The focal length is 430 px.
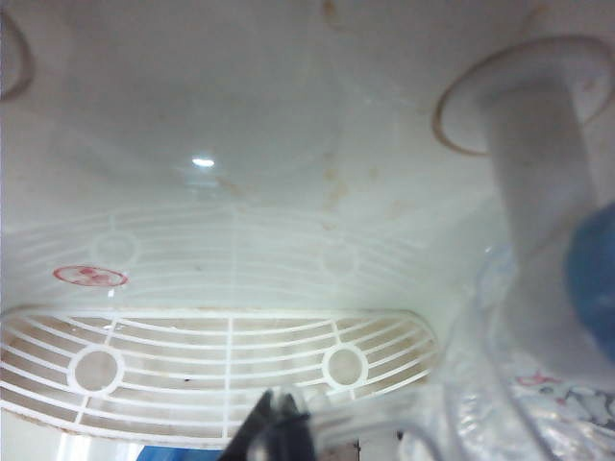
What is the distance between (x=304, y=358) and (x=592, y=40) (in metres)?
0.196

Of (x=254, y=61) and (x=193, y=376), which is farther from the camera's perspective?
(x=193, y=376)

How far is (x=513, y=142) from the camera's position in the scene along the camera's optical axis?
82mm

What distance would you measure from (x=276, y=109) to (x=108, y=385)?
0.598ft

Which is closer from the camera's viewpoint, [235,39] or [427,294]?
[235,39]

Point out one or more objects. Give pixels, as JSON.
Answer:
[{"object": "cold water outlet", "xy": [595, 279]}]

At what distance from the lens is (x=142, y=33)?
0.222 feet

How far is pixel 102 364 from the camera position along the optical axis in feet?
0.694

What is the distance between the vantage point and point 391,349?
0.788ft

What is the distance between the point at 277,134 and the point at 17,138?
0.054 meters

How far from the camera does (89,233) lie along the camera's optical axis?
0.452 ft

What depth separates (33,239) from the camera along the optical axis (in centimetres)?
14.2

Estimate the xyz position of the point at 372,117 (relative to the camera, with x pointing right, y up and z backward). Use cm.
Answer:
(1.1, 2.3, -8.7)

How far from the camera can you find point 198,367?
0.220 metres

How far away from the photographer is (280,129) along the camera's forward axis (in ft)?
0.296

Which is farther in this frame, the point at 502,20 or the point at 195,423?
the point at 195,423

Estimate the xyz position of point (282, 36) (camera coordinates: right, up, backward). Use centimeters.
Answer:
(-0.5, 3.1, -6.9)

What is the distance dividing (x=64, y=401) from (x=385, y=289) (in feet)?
0.518
